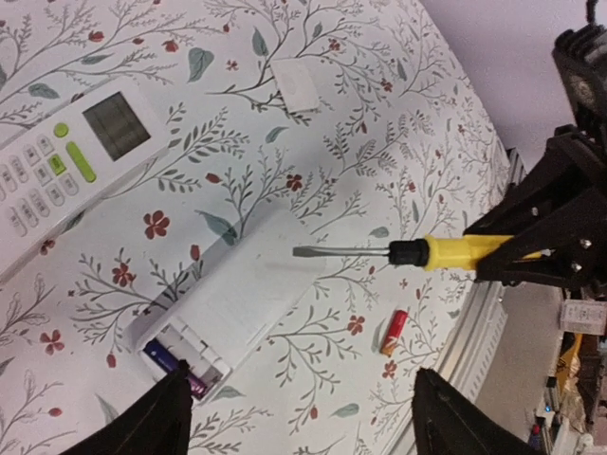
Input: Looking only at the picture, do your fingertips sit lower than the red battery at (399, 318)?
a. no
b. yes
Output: b. yes
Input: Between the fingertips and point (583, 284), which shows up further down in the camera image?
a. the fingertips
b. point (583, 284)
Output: a. the fingertips
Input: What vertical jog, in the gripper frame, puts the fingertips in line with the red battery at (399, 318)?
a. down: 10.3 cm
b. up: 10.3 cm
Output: a. down: 10.3 cm
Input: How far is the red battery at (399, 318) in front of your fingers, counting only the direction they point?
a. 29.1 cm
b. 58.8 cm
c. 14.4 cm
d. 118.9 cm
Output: c. 14.4 cm
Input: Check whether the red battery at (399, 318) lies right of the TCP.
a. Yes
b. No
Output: a. Yes
